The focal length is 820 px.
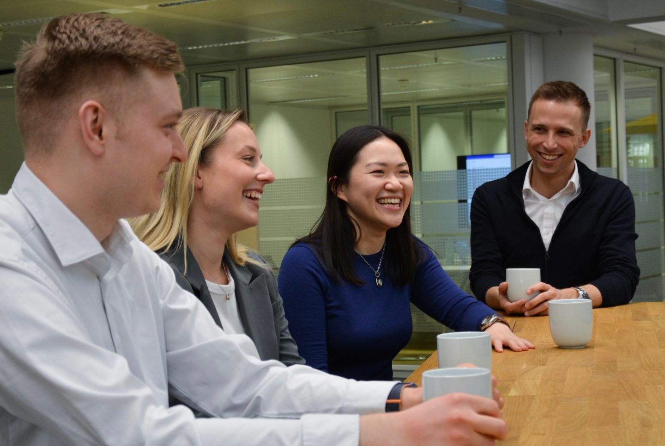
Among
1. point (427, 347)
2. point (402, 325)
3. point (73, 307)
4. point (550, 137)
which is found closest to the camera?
point (73, 307)

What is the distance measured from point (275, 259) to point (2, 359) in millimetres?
6036

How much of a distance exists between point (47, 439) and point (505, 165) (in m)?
5.47

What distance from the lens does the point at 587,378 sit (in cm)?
174

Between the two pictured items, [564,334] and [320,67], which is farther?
[320,67]

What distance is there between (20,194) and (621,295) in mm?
2286

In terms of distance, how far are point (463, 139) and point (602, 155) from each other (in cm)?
130

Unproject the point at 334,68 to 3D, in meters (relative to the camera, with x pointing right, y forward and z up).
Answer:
(0.01, 6.74, 1.27)

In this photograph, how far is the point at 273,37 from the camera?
611 centimetres

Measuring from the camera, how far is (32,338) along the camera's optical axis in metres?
1.02

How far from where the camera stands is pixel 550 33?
616cm

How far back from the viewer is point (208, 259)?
6.75ft

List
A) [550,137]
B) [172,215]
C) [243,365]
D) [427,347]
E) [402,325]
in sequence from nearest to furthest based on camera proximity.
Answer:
[243,365] < [172,215] < [402,325] < [550,137] < [427,347]

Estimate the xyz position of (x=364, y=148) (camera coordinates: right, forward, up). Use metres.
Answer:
(0.10, 2.59, 0.23)

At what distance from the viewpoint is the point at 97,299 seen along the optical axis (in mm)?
1213

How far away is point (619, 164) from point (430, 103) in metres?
1.89

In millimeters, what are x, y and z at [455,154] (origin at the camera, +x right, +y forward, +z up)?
(956, 6398, 537)

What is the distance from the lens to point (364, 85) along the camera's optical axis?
6.66 m

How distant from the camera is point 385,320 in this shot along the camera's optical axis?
2.40m

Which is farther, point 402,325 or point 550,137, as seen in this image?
point 550,137

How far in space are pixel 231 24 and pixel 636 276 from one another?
11.5 feet

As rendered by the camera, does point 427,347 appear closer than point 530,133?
No

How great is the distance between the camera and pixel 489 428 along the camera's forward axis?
3.63ft
